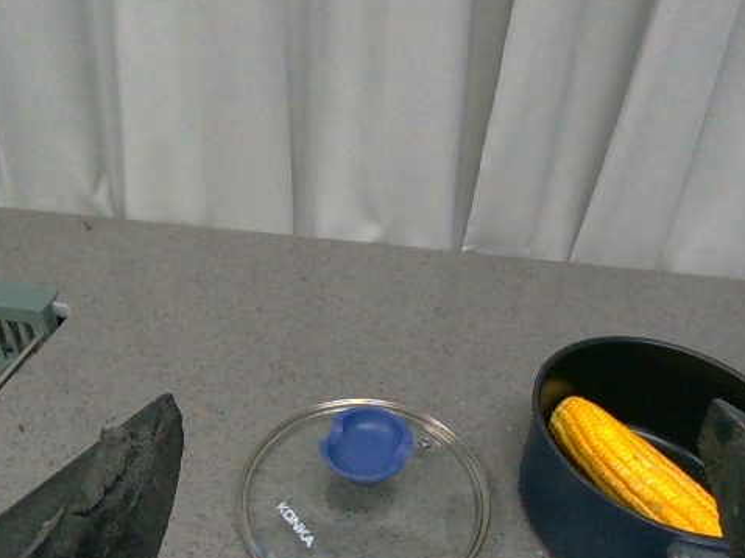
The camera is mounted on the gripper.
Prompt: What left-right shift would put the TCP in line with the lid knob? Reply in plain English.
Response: From here, 0.7 inches left.

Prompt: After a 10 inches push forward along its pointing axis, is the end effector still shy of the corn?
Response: no

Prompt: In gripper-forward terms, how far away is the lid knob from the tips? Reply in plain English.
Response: Around 9.0 inches to go.

